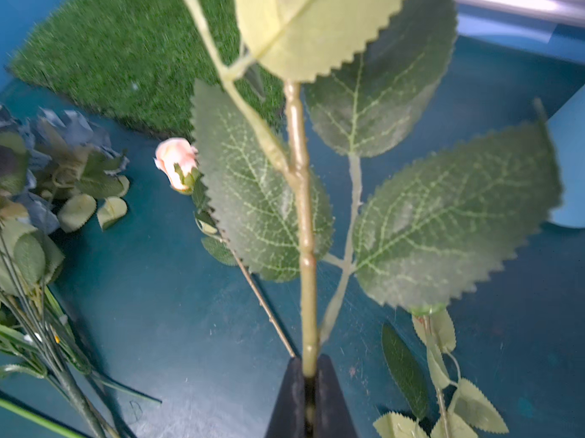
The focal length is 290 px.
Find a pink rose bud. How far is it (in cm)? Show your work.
Position in the image: (174, 160)
Edges: (175, 189), (176, 138)
Size in pixels = √((176 − 175)² + (189 − 138)²) = 51 px
Physical size ≈ 5.4 cm
Depth = focal length × physical size / size in pixels = 290 × 5.4 / 51 = 30.7 cm
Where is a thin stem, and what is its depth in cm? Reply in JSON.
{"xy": [271, 313], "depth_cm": 28.7}
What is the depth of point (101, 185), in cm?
34.3
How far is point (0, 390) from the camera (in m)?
0.285
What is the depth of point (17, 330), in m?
0.299
